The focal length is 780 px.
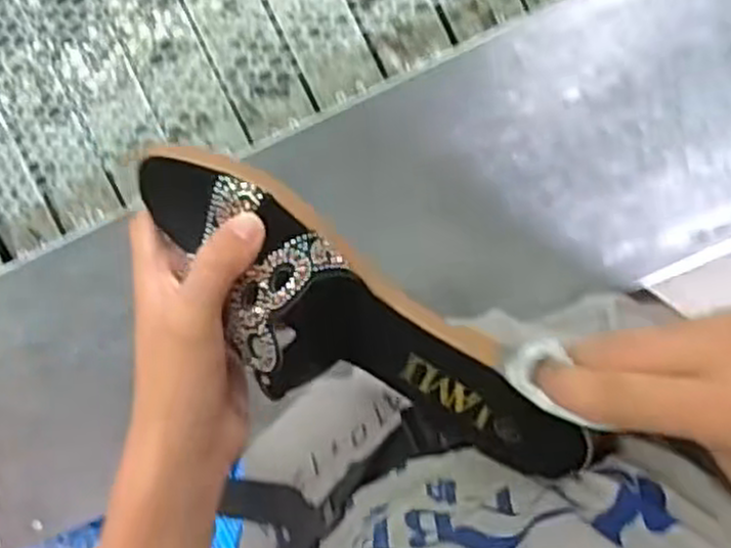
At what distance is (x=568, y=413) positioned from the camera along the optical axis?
1.095ft

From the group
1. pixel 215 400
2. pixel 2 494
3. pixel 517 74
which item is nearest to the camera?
pixel 215 400

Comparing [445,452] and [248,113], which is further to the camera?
[248,113]

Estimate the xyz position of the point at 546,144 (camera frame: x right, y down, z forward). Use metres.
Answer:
(0.147, -0.110, 0.655)

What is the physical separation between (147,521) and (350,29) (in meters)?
0.449

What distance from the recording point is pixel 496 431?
37.5 cm

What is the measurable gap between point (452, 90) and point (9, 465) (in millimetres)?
531

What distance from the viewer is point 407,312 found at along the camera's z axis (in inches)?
14.53

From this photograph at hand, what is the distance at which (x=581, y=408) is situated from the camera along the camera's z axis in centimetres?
33.2

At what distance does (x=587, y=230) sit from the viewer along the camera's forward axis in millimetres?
673

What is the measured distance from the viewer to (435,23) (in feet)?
2.173

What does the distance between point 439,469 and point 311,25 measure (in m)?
0.417

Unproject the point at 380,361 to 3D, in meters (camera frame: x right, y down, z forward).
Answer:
(0.006, 0.041, 0.393)

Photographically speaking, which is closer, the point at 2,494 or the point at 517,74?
the point at 517,74

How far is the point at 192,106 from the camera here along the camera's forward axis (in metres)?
0.668

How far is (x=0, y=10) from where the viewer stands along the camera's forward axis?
0.650m

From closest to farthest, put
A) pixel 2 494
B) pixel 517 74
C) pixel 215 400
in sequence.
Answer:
pixel 215 400 → pixel 517 74 → pixel 2 494

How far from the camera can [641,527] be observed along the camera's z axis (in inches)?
11.91

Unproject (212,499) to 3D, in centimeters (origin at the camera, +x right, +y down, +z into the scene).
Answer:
(-7.6, 10.8, 39.2)

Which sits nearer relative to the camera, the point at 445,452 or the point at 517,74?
the point at 445,452

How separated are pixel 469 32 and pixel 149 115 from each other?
0.291 m

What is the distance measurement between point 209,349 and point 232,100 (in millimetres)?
361

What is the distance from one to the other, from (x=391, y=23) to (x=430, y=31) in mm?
34
